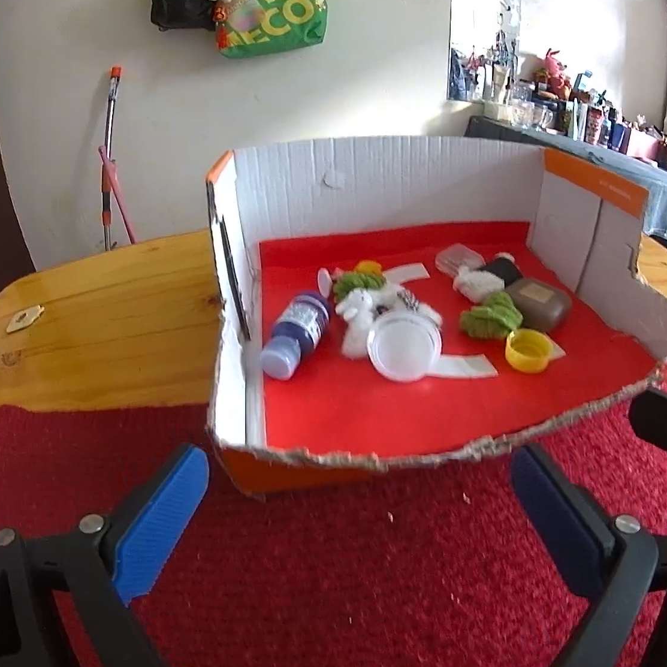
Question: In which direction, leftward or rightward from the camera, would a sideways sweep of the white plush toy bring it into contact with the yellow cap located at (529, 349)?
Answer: Rightward

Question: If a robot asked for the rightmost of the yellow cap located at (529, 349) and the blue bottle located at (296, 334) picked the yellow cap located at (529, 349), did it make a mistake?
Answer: No

